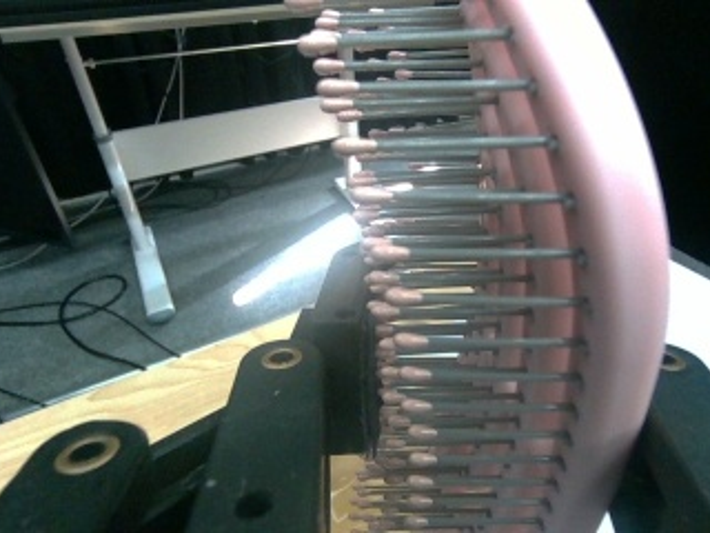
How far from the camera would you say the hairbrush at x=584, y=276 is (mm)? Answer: 57 mm
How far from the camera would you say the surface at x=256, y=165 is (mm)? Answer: 2116 mm
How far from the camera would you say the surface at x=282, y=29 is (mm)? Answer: 1616 mm
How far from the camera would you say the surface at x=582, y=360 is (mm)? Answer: 61 mm
